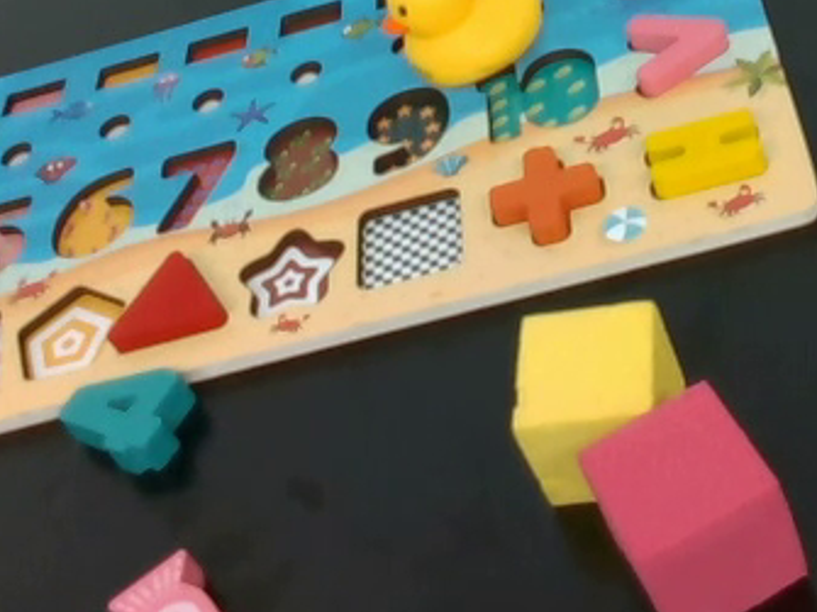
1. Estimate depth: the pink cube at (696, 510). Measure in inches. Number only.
11.4
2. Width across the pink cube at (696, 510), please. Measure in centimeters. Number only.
3.4
